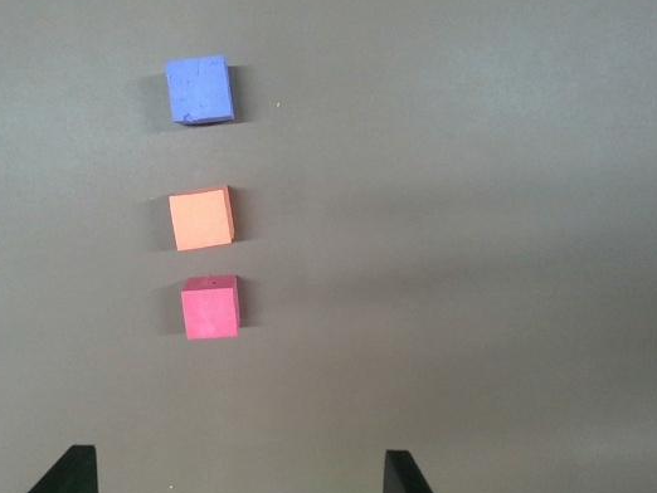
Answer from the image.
what in-plane offset gets the end effector aligned with the orange block at (x=199, y=211) in the wrist cam view
In cm, please. Answer in a sentence.
That's 6.8cm to the left and 11.8cm up.
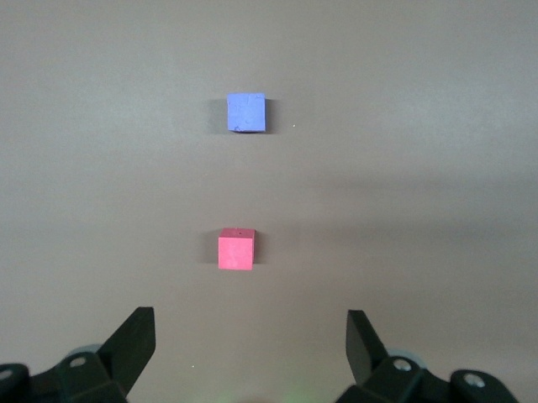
what in-plane offset gets the end effector aligned with the purple-blue block in the wrist cam view
In cm, please. Answer in a sentence.
That's 3.2cm to the left and 18.9cm up.
